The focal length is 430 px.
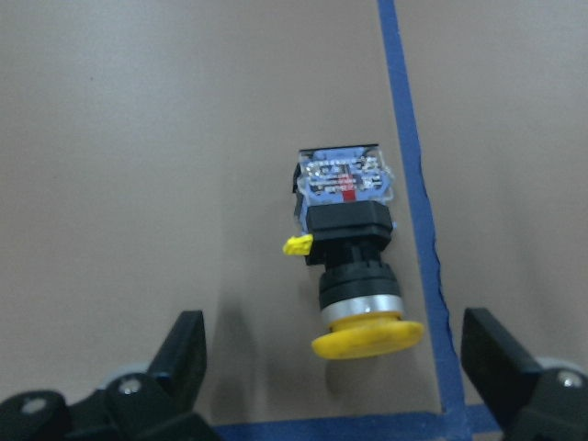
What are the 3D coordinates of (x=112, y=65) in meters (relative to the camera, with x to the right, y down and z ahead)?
(-0.091, -0.074, 0.207)

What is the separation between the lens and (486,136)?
0.211 m

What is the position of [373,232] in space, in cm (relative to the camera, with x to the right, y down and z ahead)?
(2.6, 0.5, 15.6)

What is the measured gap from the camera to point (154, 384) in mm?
102

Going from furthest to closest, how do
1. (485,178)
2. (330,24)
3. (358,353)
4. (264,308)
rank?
(330,24) > (485,178) > (264,308) > (358,353)

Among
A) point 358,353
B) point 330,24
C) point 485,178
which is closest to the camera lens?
point 358,353

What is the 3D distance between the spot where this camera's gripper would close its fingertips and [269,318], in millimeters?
26

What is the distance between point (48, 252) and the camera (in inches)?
6.75

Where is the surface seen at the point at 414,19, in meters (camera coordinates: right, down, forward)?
(0.062, -0.110, 0.236)

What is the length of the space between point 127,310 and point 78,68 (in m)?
0.121

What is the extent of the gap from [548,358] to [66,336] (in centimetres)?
18.9

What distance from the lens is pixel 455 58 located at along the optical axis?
228 mm

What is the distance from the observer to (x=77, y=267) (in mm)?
170

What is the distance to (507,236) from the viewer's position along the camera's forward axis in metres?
0.192

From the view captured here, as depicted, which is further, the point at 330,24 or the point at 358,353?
the point at 330,24

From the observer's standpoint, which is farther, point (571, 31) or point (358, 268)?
point (571, 31)

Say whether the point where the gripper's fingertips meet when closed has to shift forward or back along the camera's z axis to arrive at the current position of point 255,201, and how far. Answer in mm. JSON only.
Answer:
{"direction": "forward", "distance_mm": 29}

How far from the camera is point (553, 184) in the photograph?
205 millimetres

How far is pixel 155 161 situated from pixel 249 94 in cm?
5.5

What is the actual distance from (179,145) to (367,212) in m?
0.093

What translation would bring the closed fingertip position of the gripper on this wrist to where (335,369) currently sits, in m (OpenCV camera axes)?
(0.002, 0.019, 0.006)

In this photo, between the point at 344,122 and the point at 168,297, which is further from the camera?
the point at 344,122

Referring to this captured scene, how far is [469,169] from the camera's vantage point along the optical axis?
0.203m

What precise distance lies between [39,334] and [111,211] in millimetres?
54

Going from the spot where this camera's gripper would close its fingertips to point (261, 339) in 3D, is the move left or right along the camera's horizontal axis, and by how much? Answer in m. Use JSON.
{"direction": "left", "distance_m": 0.027}

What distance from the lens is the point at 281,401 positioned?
159 mm

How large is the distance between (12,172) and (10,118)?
1.08 inches
